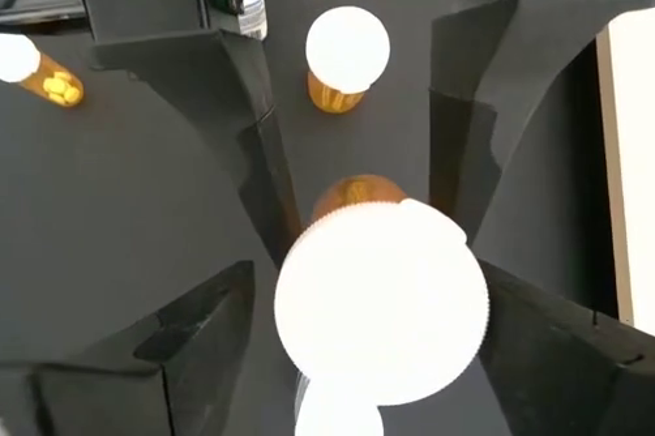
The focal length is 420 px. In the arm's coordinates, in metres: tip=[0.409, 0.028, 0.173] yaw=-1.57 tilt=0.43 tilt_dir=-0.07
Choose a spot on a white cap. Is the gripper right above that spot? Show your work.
White cap: at (381, 298)
Spot straight below the gripper: (355, 275)
Gap right in the image: about 0.003 m
Gap up in the image: about -0.003 m
Image right, in the arm's axes = (cos(yaw), sin(yaw)) = (cos(-1.57), sin(-1.57)) = (0.001, -1.000)
Image up, in the arm's axes = (-sin(yaw), cos(yaw)) = (1.000, 0.001)
Move = gap right * image right + gap up * image up = 0.003 * (0.001, -1.000) + (-0.003) * (1.000, 0.001) = (-0.003, -0.003) m
New position = tip + move = (0.409, 0.028) + (-0.003, -0.003) = (0.406, 0.025) m
Length of the move = sqrt((-0.003)^2 + (-0.003)^2) = 0.004 m
Lined up (within 0.02 m)? 0.004 < 0.02, so yes
